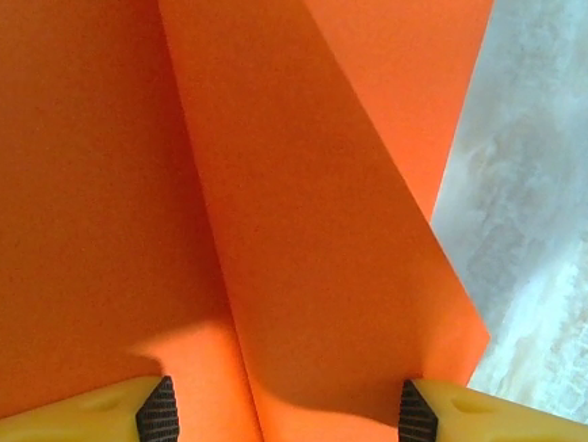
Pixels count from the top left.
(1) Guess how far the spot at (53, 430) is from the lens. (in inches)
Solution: The camera is 2.8 inches from the spot at (53, 430).
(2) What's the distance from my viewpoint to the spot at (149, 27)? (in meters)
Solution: 0.072 meters from the camera.
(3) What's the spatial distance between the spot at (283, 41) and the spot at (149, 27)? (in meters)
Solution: Looks like 0.019 meters.
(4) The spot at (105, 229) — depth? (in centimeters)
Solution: Somewhere near 7.6 centimeters.
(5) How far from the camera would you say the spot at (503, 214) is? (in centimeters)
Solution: It's 17.8 centimeters away.
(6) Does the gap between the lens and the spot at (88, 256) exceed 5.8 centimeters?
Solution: yes
